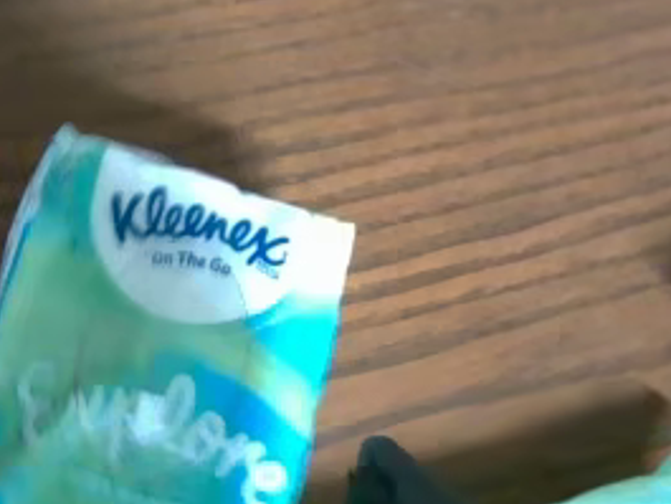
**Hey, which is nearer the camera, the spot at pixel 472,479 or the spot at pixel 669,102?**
The spot at pixel 472,479

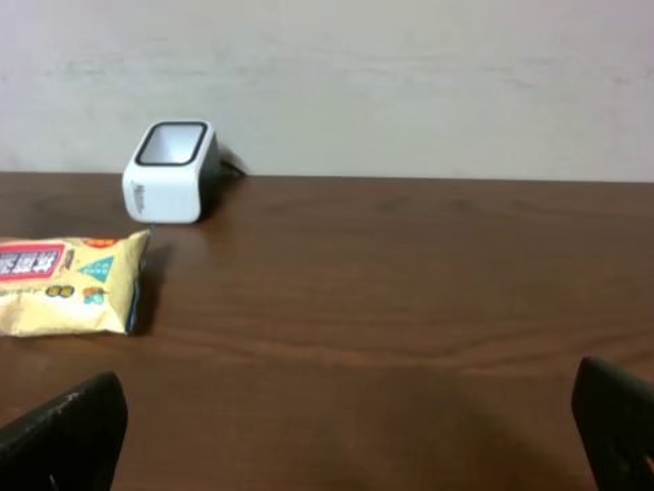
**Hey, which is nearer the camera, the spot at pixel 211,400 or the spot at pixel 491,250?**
The spot at pixel 211,400

